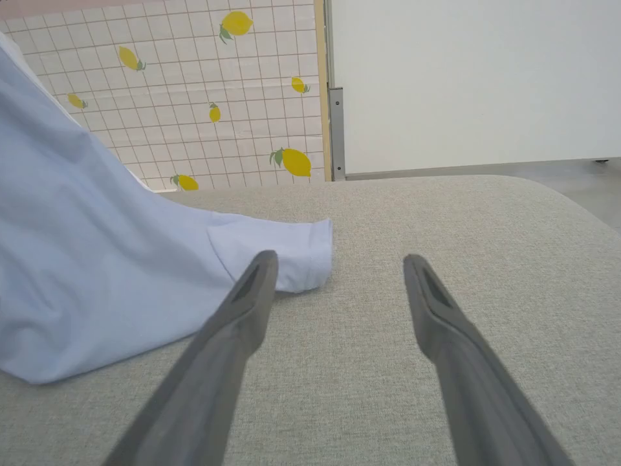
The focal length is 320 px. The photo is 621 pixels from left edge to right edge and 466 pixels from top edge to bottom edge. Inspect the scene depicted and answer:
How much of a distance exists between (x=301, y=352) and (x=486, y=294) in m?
0.154

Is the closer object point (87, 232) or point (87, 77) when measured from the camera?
point (87, 232)

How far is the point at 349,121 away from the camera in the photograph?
1.066m

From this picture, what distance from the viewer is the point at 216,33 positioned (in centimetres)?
76.5

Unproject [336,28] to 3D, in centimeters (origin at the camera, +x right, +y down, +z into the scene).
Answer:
(7.5, -59.5, 91.5)

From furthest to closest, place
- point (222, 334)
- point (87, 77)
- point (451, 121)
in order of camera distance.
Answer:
point (451, 121) → point (87, 77) → point (222, 334)

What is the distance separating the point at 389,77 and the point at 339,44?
18.4 centimetres

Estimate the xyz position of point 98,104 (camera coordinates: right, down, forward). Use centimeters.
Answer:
(-55.9, -34.0, 85.6)

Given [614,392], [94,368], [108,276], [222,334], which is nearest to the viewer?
[222,334]

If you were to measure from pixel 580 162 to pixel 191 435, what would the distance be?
1.713m

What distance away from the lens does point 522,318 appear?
228mm

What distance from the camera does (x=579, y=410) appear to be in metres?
0.172

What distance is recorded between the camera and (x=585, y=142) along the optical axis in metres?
1.099

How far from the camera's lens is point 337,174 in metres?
1.141

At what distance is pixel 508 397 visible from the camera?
0.060m

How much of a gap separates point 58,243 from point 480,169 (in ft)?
4.139

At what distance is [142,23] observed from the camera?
753 mm

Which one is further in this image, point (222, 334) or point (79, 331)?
point (79, 331)

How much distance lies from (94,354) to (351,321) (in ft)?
0.582

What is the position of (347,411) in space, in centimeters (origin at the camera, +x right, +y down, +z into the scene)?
(2.1, 10.4, 18.4)

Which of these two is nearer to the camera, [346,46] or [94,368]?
[94,368]

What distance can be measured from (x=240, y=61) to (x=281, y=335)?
30.53 inches

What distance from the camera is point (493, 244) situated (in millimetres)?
305
